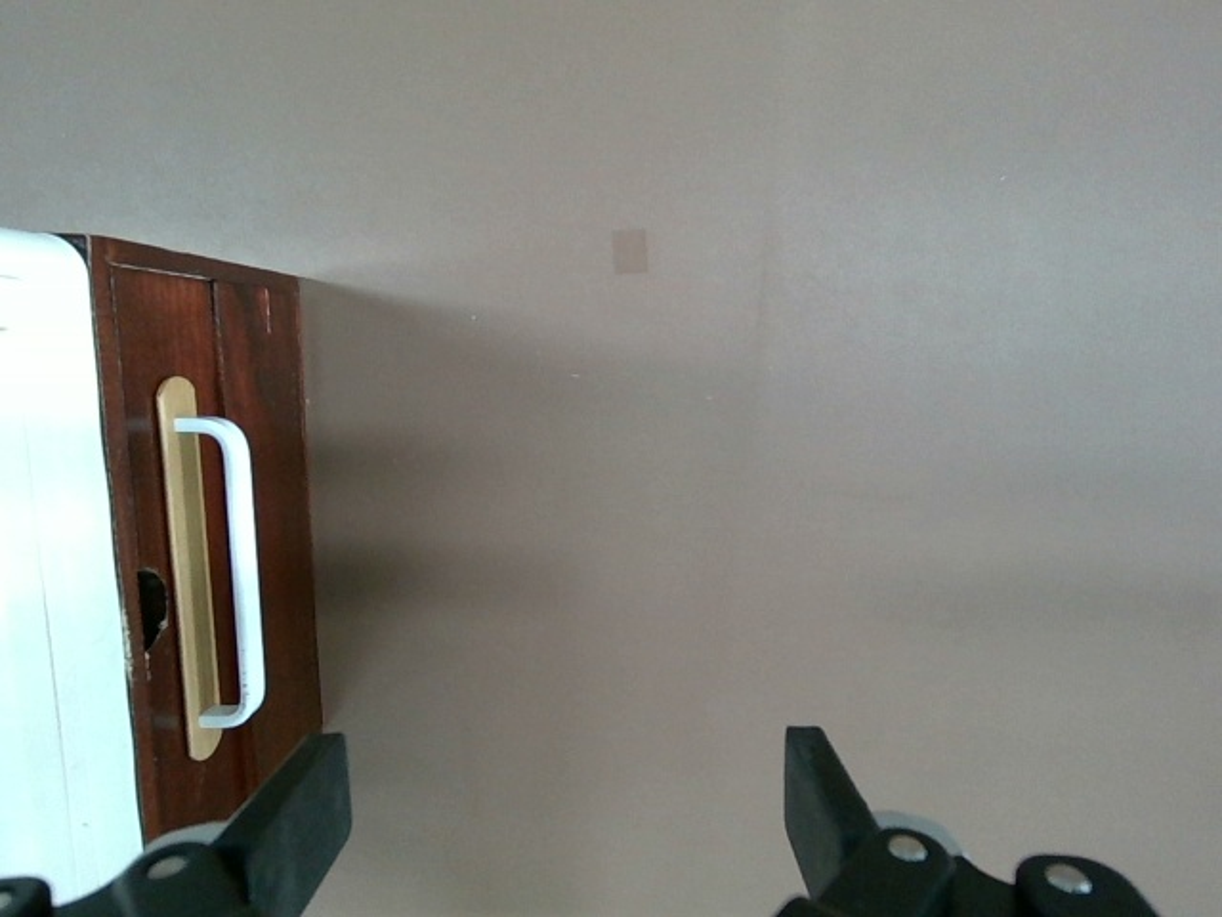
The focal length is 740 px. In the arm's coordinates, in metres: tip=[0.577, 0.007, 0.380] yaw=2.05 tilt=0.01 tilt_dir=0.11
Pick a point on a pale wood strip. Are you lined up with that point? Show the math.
Pale wood strip: at (182, 575)
Going straight down, the gripper lands at: (598, 451)
Gap right in the image ≈ -0.212 m
Gap up in the image ≈ -0.039 m
Image right, in the arm's axes = (cos(yaw), sin(yaw)) = (cos(2.05), sin(2.05)) = (-0.461, 0.887)
Image up, in the arm's axes = (-sin(yaw), cos(yaw)) = (-0.887, -0.461)
Move = gap right × image right + gap up × image up = -0.212 × (-0.461, 0.887) + (-0.039) × (-0.887, -0.461) = (0.132, -0.170) m
New position = tip + move = (0.577, 0.007) + (0.132, -0.170) = (0.709, -0.163) m
Length of the move = √(0.132² + (-0.170)²) = 0.215 m
Lined up (within 0.02 m)? 0.215 ≥ 0.02, so no
